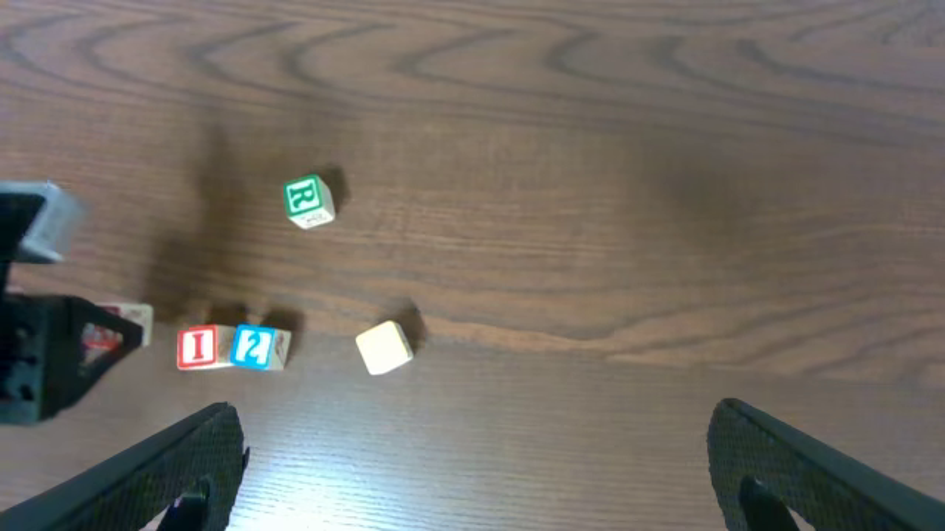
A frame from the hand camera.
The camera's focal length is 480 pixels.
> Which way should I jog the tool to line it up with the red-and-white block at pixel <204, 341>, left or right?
left
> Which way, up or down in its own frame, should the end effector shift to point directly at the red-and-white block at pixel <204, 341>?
down
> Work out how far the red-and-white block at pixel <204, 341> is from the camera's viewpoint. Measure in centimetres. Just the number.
35.3
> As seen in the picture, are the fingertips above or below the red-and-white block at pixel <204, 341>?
below
